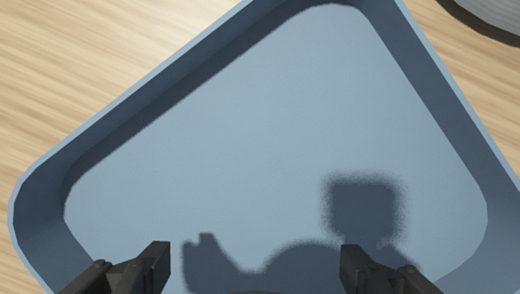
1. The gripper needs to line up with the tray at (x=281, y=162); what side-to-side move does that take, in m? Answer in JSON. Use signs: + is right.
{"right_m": 0.017}
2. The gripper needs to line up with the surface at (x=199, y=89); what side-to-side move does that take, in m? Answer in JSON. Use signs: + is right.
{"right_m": -0.037}
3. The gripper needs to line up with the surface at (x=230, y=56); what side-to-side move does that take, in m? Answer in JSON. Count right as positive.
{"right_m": -0.017}
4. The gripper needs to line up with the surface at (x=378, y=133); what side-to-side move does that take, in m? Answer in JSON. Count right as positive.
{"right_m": 0.080}
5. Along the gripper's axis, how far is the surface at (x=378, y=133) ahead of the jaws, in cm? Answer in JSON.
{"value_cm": 5.6}
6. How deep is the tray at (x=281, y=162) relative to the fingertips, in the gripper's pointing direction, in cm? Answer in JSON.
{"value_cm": 5.8}
